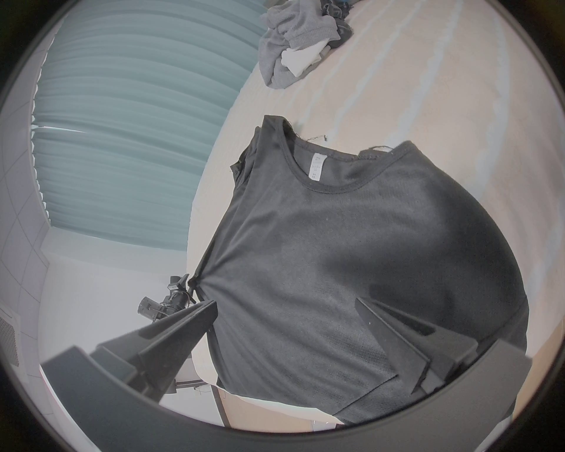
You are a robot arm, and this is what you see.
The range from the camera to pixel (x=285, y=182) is 19.2 centimetres.
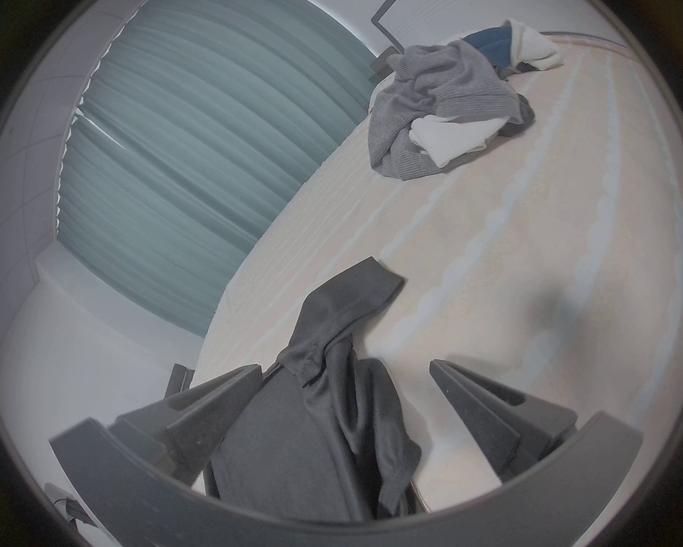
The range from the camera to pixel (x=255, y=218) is 135.1 centimetres.
